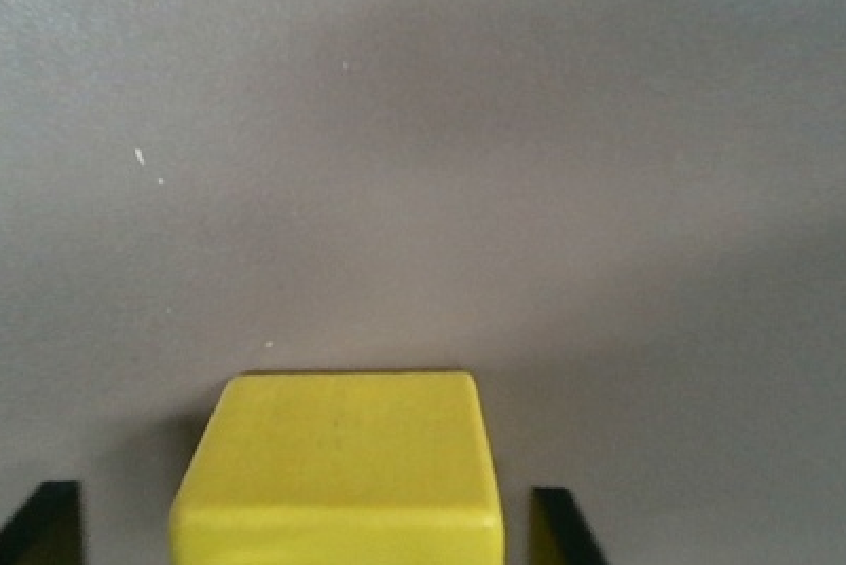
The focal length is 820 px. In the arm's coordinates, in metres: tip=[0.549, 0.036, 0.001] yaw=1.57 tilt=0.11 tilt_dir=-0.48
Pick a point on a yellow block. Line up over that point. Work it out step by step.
Yellow block: pixel (335, 527)
Spot straight below the gripper: (313, 512)
Gap right in the image ≈ 0.008 m
Gap up in the image ≈ 0.021 m
Image right, in the arm's axes = (cos(yaw), sin(yaw)) = (cos(1.57), sin(1.57)) = (0.001, 1.000)
Image up, in the arm's axes = (-sin(yaw), cos(yaw)) = (-1.000, 0.001)
Move = gap right × image right + gap up × image up = 0.008 × (0.001, 1.000) + 0.021 × (-1.000, 0.001) = (-0.021, 0.008) m
Target = tip + move = (0.549, 0.036) + (-0.021, 0.008) = (0.528, 0.044) m
Distance to move = √((-0.021)² + 0.008²) = 0.022 m
Already lined up (within 0.02 m)? 0.022 ≥ 0.02, so no
